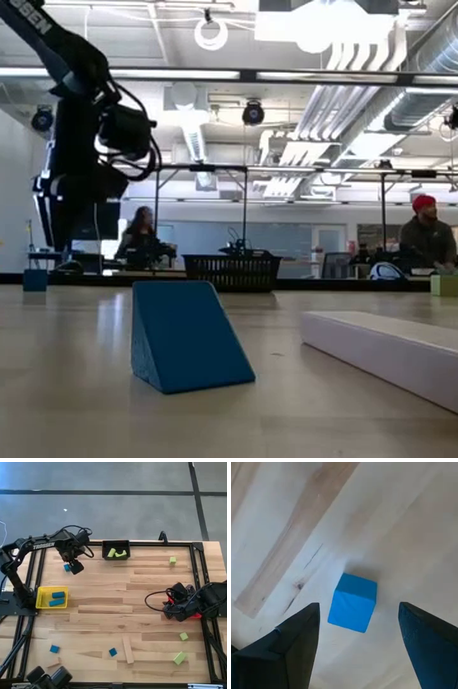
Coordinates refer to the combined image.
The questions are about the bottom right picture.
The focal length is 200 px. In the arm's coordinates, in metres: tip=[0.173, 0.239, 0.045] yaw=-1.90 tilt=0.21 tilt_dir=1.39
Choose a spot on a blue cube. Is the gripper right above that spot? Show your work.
Blue cube: at (354, 602)
Spot straight below the gripper: (371, 575)
Error right in the picture ≈ -0.009 m
Error up in the picture ≈ -0.011 m
Picture right, in the arm's axes = (cos(yaw), sin(yaw)) = (cos(-1.90), sin(-1.90)) = (-0.323, -0.946)
Picture up, in the arm's axes = (-sin(yaw), cos(yaw)) = (0.946, -0.323)
Move = error right × picture right + error up × picture up = -0.009 × (-0.323, -0.946) + (-0.011) × (0.946, -0.323) = (-0.007, 0.012) m
Goal = tip + move = (0.173, 0.239) + (-0.007, 0.012) = (0.166, 0.251) m
Distance to move = √((-0.007)² + 0.012²) = 0.014 m
Lined up (within 0.02 m)? 0.014 < 0.02, so yes
